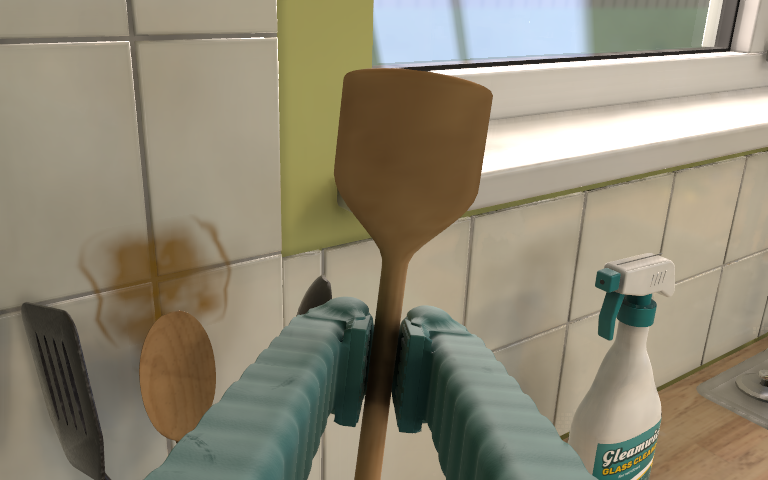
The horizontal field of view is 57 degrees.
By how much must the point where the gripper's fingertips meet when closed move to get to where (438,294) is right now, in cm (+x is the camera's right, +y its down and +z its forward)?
(4.9, -0.3, 32.6)

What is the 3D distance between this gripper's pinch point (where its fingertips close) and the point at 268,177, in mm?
226

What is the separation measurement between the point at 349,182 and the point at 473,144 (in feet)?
0.17

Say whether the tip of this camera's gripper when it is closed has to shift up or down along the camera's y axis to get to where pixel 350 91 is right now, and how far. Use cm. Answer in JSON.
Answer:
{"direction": "up", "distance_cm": 10.9}

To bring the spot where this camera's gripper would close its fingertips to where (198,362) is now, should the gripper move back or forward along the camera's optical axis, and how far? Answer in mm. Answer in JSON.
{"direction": "forward", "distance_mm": 141}

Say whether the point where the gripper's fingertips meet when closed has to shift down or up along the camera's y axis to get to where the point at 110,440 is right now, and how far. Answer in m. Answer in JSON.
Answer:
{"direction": "down", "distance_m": 0.085}

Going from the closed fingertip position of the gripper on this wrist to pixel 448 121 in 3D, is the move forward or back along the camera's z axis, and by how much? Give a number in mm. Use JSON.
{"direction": "back", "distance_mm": 27}

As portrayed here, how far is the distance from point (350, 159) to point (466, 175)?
0.05 meters

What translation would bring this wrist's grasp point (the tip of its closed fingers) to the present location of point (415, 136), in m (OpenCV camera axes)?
(0.013, -0.091, -0.025)

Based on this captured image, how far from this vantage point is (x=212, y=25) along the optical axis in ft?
1.42

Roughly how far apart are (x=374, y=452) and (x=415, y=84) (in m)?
0.15

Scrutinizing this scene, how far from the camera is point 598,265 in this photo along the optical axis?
0.76 metres

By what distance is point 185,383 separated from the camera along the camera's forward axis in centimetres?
43.8

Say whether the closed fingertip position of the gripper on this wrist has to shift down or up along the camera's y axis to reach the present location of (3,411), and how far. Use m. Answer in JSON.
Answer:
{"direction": "down", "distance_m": 0.054}

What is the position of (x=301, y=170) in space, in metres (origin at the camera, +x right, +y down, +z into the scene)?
(-0.059, -0.050, 0.509)

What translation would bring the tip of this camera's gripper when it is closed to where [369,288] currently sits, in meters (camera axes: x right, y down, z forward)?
(-0.011, -0.012, 0.276)

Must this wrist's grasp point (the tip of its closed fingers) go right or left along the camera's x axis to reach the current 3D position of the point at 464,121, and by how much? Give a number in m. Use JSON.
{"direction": "right", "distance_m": 0.032}

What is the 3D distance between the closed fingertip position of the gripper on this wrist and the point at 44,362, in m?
0.22

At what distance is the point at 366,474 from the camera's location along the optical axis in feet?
0.99

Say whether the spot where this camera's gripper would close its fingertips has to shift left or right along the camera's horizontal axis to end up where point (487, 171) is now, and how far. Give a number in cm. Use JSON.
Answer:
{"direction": "right", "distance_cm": 8.0}
